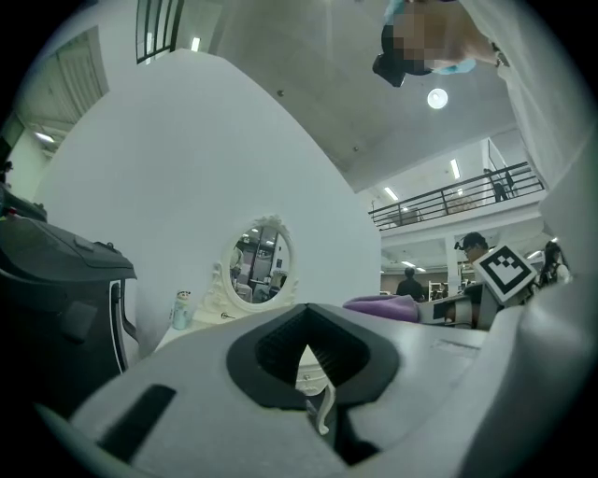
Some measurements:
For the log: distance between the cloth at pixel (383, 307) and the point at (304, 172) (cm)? 143.7 centimeters
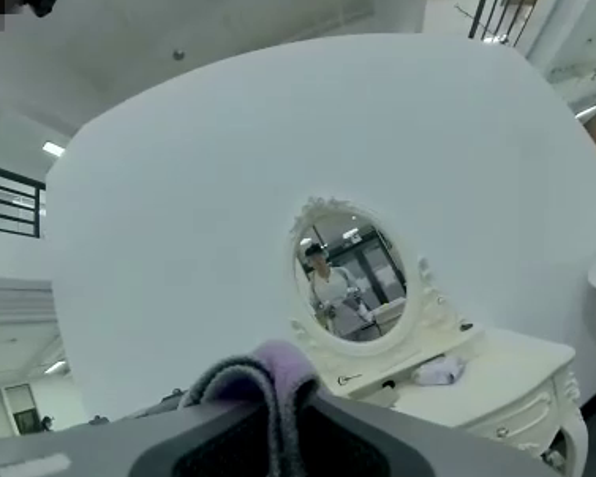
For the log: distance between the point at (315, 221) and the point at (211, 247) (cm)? 52.7 centimeters
